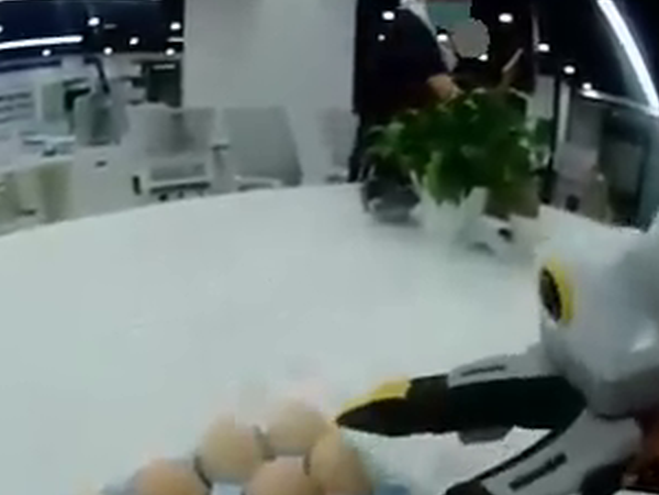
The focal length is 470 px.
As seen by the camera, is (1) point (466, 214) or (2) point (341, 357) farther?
(1) point (466, 214)

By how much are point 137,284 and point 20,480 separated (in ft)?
1.260

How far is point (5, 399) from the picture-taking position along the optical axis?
13.17 inches

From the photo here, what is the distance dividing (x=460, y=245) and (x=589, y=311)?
2.700 feet

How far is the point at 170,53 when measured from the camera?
532.4 centimetres

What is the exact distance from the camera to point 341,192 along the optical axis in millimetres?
1396

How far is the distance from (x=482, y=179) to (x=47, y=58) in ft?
19.730

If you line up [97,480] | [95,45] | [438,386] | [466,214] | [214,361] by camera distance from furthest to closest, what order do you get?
[95,45]
[466,214]
[214,361]
[97,480]
[438,386]

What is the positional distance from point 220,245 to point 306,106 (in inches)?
103.99

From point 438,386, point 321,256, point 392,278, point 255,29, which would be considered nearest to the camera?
point 438,386

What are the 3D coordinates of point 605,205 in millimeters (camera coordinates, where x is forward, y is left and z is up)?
(5161, -3461, 732)

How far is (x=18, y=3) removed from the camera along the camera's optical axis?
4297mm

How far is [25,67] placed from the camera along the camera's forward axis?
4792 millimetres

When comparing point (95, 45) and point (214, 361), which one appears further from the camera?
point (95, 45)

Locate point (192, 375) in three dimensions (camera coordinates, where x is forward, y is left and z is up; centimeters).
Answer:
(40.9, 12.8, -11.7)

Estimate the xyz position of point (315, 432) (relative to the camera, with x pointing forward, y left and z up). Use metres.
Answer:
(0.289, 0.008, -0.120)

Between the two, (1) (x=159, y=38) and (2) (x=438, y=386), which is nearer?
(2) (x=438, y=386)

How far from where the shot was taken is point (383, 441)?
0.305 meters

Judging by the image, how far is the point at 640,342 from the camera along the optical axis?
0.145m

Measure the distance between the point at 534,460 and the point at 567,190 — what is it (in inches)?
247.00

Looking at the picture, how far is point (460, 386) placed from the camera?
226 mm

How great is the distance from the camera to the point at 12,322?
47.8 cm

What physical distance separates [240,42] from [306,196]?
2.747 metres
